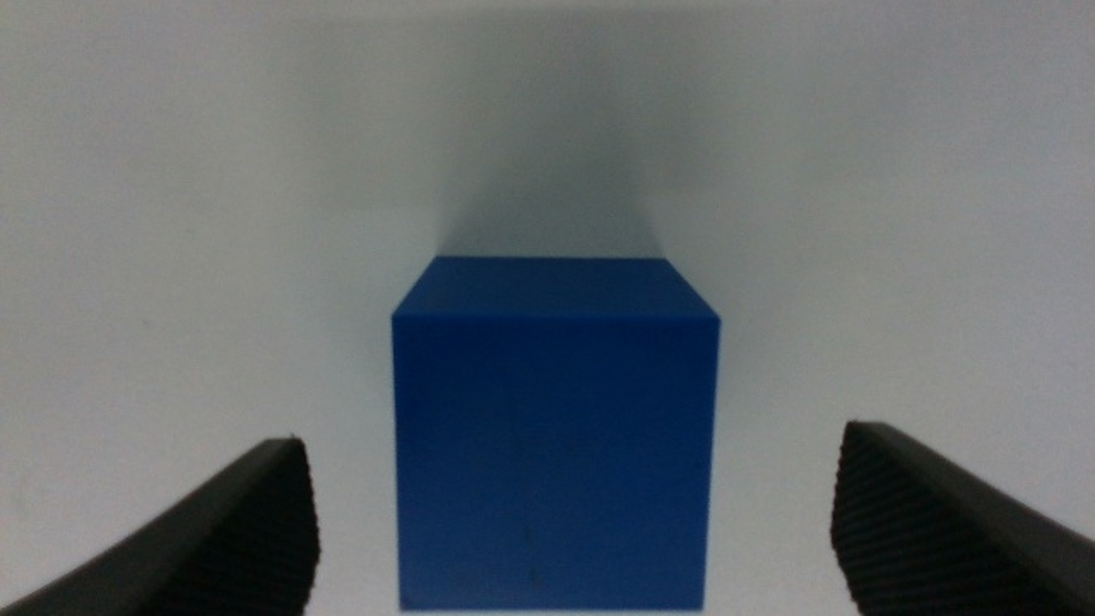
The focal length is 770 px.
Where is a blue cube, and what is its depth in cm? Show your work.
Location: (553, 449)
Opposite edges: (397, 432), (710, 432)
Size in pixels = 710 − 397 = 313 px
Actual size ≈ 5.2 cm
Distance = focal length × actual size / size in pixels = 770 × 5.2 / 313 = 12.8 cm
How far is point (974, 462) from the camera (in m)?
0.176
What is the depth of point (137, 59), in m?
0.159
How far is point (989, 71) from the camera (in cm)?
15.6
